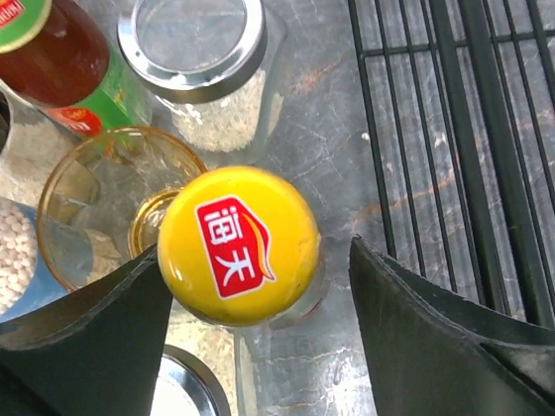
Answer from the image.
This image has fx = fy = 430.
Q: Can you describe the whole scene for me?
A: The camera looks down on a grey, marbled surface crowded with jars, bottles and an empty glass on the left. A container with a bright yellow lid and a red label sits in the middle, just ahead of two dark gripper fingers. A black wire rack stands on the right.
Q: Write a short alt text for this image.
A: A gripper reaches toward a container among jars and bottles on a countertop beside a wire rack.
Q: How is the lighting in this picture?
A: Bright and fairly even
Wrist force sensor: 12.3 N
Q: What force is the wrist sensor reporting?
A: The wrist sensor is reporting 12.3 N.
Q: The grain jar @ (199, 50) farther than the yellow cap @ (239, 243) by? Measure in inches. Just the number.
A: 4
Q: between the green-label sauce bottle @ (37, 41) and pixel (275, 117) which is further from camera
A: pixel (275, 117)
